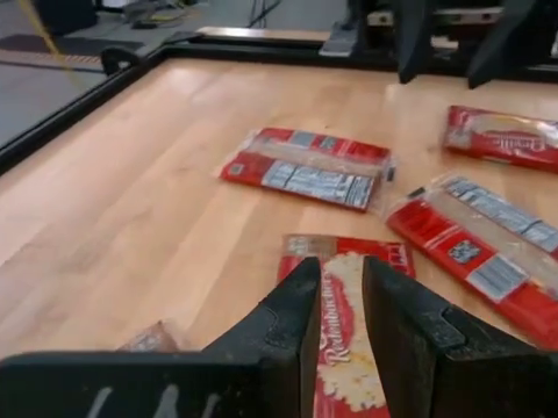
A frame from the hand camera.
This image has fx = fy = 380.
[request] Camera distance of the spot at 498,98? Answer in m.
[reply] The spot at 498,98 sits about 0.500 m away.
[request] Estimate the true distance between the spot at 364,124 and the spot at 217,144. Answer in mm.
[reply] The distance is about 182 mm.
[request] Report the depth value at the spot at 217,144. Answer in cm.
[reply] The camera is 45.5 cm from the spot at 217,144.
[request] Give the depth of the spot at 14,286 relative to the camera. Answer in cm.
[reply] Its depth is about 31.5 cm.
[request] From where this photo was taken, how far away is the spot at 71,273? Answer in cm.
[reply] It's roughly 32.1 cm from the lens.
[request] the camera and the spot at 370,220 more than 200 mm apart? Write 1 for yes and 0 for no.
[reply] 1
